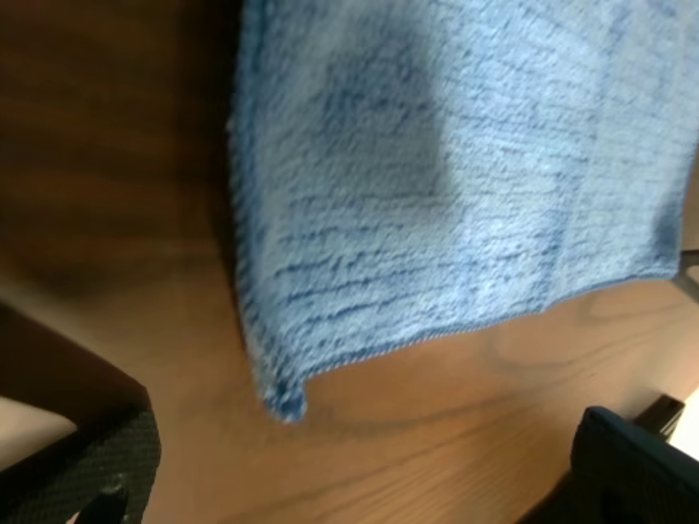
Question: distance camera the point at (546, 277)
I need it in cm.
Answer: 19.2 cm.

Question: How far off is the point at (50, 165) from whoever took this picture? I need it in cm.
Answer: 7.1 cm.

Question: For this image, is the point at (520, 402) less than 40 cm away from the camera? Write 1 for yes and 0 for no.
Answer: 1

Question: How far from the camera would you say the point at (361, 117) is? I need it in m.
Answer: 0.105 m.

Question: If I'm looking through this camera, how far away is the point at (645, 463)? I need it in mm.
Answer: 70 mm.

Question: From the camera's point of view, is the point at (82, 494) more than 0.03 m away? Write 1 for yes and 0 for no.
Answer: 1

